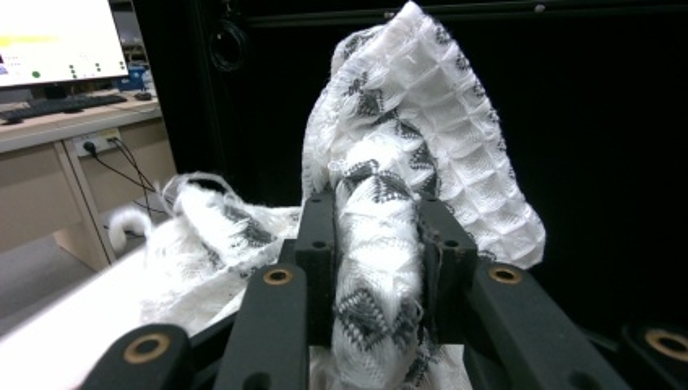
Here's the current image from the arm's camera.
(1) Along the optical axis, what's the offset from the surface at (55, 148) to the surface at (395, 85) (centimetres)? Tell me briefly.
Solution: Estimated -118.3 cm.
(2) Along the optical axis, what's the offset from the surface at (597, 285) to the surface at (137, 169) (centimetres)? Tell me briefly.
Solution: Estimated 60.0 cm.
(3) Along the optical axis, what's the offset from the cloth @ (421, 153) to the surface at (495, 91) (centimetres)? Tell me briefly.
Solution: Estimated 78.2 cm.
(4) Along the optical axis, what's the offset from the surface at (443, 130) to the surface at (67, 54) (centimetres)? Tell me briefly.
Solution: Estimated 138.6 cm.
